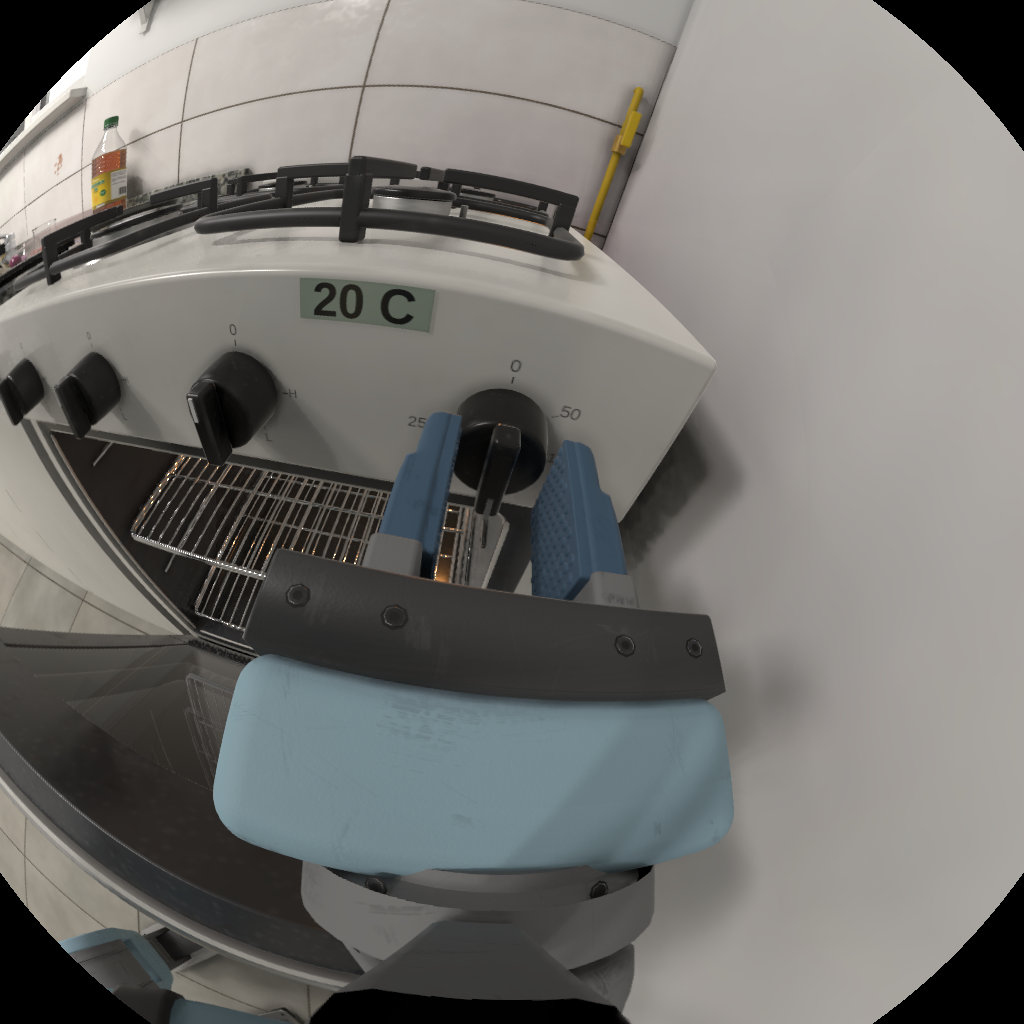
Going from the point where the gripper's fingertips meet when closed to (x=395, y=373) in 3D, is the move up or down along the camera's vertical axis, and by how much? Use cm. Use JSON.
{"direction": "up", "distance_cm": 3.7}

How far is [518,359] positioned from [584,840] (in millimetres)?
135

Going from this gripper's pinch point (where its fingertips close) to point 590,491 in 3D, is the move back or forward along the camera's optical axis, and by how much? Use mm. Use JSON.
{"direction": "back", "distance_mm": 26}

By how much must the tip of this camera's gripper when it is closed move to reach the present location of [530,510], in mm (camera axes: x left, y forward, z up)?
(-16, 111, -14)

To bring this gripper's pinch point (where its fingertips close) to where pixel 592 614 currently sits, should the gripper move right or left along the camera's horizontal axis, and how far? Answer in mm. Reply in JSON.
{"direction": "right", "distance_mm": 20}

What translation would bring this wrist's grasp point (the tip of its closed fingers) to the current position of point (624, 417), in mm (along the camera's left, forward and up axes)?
(-49, 13, 23)

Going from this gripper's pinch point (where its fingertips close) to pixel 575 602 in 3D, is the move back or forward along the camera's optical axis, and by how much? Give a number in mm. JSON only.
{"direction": "back", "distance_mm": 58}

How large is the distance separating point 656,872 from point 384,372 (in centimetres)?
33.1

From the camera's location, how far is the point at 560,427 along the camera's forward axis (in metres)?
0.15

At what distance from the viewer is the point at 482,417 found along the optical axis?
124 millimetres

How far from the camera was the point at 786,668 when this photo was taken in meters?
0.14

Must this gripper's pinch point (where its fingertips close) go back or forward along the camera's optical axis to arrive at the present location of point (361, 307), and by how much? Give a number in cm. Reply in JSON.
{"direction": "back", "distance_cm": 2.1}

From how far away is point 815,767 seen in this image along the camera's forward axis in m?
0.10

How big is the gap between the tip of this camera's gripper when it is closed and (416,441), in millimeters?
47

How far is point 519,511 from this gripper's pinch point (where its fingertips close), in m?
0.11

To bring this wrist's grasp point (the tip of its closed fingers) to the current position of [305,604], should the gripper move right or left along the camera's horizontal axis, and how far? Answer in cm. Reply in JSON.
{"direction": "left", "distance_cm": 3.1}

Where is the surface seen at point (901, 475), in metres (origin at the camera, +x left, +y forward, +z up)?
(-0.156, 0.093, 0.015)

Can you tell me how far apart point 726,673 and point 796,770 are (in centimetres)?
7.5

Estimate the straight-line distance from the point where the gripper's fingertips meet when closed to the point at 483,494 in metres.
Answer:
0.01

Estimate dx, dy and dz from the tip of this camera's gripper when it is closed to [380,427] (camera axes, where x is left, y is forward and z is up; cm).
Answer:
(5.1, 1.9, 2.1)
